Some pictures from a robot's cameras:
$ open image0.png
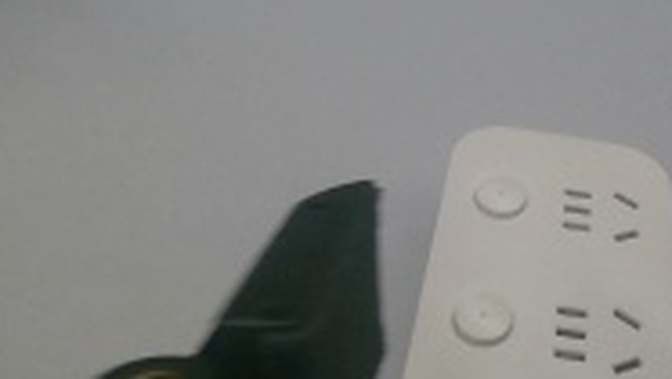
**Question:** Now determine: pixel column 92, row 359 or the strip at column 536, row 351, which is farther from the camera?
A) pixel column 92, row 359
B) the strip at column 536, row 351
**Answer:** A) pixel column 92, row 359

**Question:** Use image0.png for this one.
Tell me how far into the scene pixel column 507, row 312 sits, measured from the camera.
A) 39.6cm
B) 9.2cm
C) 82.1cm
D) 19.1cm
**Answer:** D) 19.1cm

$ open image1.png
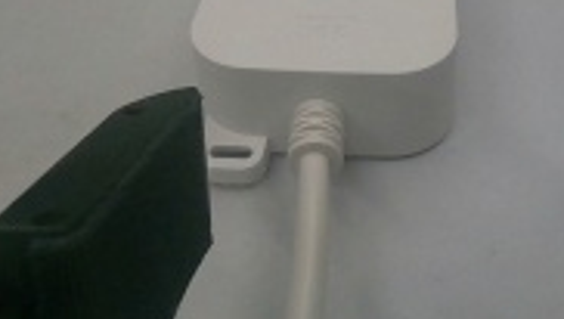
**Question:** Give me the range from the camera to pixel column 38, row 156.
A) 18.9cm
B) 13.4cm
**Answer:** A) 18.9cm

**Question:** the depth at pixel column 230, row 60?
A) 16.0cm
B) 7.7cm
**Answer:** A) 16.0cm

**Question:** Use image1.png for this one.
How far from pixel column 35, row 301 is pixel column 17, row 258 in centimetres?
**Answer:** 0.4cm

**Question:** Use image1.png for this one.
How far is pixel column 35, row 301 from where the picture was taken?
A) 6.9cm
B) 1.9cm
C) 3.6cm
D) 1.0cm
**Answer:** A) 6.9cm

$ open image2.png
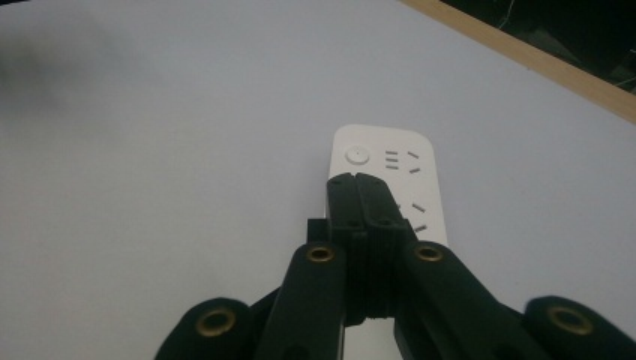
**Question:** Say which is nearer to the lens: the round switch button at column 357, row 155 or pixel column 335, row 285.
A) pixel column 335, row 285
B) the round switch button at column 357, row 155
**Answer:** A) pixel column 335, row 285

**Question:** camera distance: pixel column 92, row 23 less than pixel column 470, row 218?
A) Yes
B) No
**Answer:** B) No

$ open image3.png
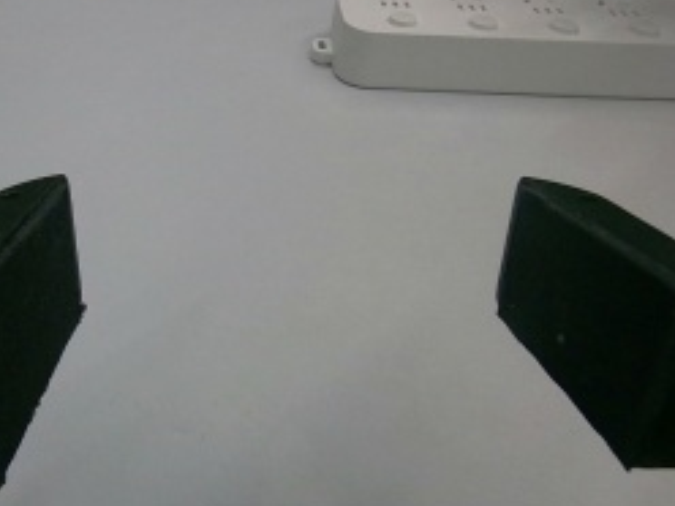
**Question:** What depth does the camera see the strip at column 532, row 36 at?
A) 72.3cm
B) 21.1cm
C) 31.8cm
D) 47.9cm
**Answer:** C) 31.8cm

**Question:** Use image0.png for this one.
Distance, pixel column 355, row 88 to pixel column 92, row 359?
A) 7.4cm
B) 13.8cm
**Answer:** B) 13.8cm

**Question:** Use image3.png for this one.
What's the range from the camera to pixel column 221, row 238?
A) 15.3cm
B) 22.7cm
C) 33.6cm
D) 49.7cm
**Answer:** B) 22.7cm

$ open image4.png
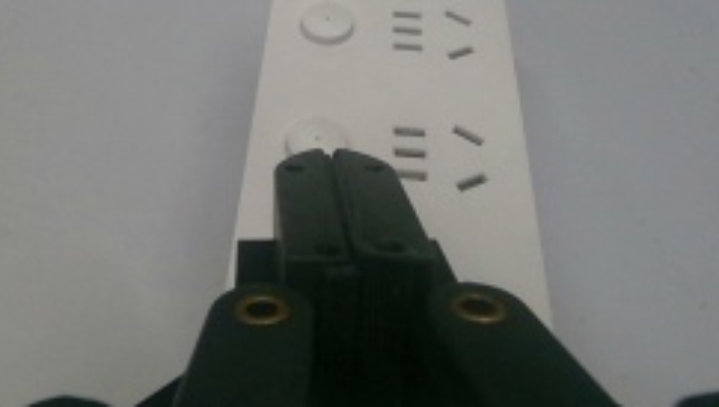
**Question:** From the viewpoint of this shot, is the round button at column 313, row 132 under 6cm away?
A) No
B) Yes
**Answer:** A) No

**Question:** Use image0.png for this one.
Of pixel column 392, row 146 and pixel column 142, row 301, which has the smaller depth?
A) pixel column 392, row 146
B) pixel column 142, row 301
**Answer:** B) pixel column 142, row 301

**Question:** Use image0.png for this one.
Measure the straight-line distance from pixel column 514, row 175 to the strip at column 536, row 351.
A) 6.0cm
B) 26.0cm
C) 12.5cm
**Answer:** A) 6.0cm

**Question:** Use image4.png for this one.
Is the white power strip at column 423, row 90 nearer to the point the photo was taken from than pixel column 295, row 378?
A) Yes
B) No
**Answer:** B) No

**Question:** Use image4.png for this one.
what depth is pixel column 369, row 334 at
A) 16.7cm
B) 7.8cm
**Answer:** B) 7.8cm

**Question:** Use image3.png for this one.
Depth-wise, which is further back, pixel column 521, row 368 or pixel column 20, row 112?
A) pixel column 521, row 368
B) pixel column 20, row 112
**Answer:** B) pixel column 20, row 112

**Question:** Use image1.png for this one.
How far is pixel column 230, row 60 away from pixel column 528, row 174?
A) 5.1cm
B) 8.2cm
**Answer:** B) 8.2cm

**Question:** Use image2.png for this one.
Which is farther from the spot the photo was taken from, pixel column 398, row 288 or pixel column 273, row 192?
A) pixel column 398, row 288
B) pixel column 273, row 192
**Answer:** B) pixel column 273, row 192

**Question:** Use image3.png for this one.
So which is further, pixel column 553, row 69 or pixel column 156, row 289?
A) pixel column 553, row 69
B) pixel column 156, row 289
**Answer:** A) pixel column 553, row 69

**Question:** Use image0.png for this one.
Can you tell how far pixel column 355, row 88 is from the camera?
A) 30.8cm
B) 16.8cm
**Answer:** A) 30.8cm

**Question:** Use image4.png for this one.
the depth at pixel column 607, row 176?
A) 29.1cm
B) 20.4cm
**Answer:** B) 20.4cm

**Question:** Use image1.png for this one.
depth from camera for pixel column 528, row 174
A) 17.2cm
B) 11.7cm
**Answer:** A) 17.2cm

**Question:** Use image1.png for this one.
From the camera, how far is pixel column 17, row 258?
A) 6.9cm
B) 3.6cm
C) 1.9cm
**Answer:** A) 6.9cm

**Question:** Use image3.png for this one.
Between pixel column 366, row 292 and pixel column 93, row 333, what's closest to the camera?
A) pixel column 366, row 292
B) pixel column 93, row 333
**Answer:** B) pixel column 93, row 333

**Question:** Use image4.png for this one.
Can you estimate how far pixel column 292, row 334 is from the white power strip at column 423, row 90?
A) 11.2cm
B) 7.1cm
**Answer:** A) 11.2cm

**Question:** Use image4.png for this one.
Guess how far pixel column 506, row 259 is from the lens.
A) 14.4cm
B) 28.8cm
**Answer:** A) 14.4cm

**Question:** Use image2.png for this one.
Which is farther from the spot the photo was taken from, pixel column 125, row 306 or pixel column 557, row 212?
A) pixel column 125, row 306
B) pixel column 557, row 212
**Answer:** B) pixel column 557, row 212

